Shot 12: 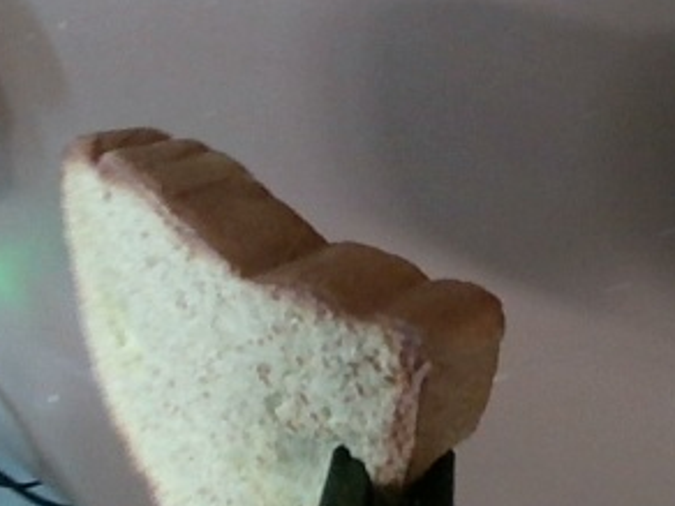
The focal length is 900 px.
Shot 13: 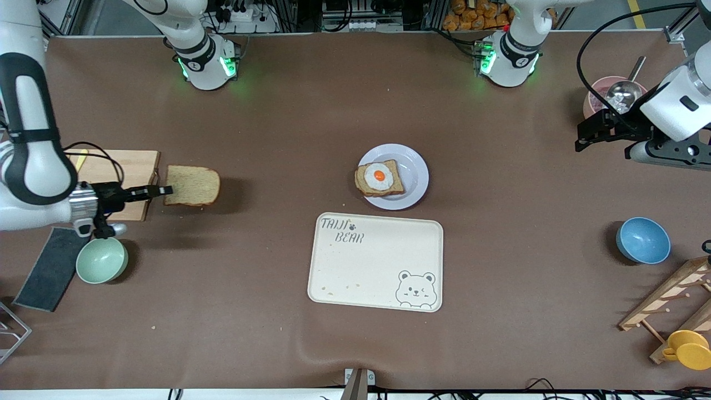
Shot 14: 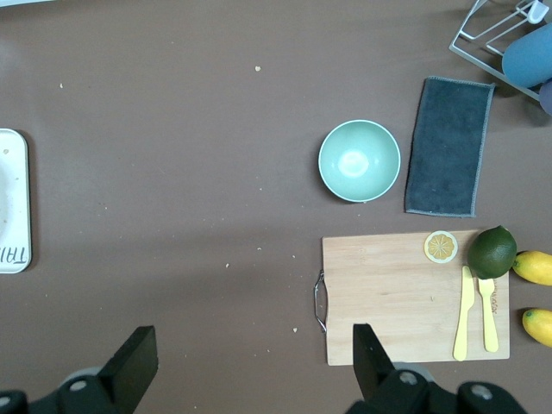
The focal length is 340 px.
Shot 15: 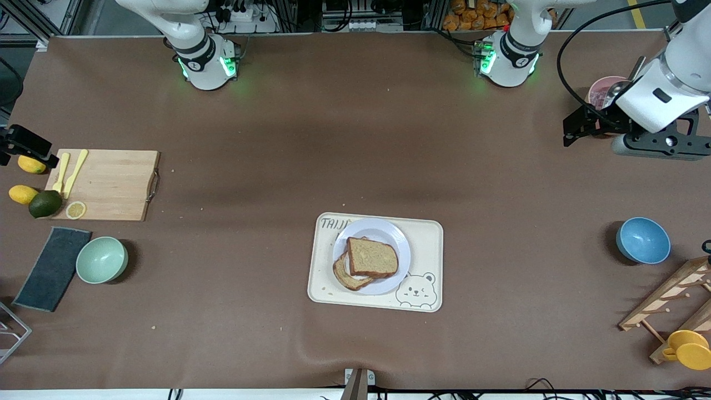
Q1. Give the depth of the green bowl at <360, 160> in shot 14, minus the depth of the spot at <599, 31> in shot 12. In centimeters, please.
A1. 32.4

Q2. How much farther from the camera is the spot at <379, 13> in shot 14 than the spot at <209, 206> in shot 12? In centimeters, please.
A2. 39.3

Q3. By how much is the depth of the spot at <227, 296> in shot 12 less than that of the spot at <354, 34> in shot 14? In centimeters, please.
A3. 40.9

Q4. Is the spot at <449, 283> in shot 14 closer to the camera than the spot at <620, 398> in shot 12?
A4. No.

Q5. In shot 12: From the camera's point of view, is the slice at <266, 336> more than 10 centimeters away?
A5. Yes.

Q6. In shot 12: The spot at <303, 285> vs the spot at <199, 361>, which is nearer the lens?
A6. spot at <303, 285>

